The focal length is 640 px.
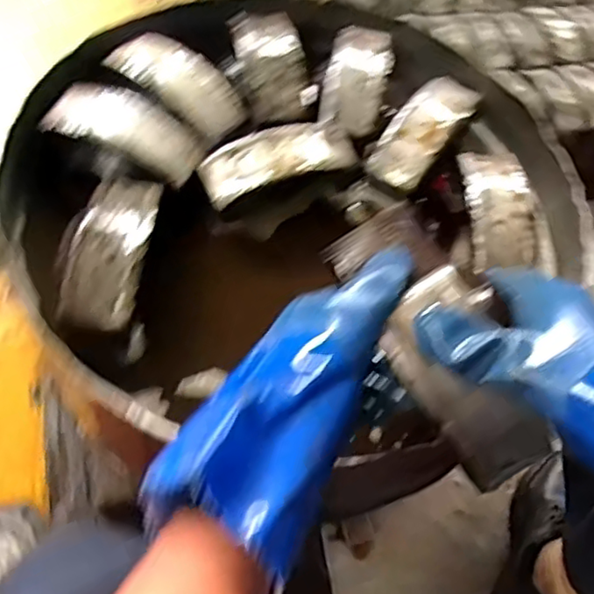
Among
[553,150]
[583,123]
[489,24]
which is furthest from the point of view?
[489,24]

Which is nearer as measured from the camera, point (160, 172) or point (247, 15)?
point (160, 172)

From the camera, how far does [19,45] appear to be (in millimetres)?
1212

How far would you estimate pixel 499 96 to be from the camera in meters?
0.753

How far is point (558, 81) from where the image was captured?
1117mm

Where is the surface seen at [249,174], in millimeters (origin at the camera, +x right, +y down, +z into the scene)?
(-49, -124, 645)

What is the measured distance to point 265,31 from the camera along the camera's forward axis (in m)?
0.740

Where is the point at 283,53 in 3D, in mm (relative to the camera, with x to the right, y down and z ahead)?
(-16, -278, 726)

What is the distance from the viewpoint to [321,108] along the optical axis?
711 millimetres

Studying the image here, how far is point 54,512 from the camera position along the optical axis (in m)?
0.837

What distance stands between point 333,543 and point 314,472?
0.563 meters

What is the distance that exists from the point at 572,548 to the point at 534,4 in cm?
101.5

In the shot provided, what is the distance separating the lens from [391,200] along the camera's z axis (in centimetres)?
71.1

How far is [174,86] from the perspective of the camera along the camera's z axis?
0.680 meters

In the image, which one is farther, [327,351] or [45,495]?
[45,495]

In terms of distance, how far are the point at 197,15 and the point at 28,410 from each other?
1.930ft

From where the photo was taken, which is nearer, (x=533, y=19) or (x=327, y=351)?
(x=327, y=351)

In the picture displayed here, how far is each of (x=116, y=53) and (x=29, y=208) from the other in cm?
20.2

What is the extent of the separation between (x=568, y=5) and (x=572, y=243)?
833 mm

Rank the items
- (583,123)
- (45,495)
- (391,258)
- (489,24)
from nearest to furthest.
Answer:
(391,258) → (45,495) → (583,123) → (489,24)

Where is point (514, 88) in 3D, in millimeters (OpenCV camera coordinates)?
(375, -359, 1093)

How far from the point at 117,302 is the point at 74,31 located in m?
0.926

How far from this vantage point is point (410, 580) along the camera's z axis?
32.39 inches
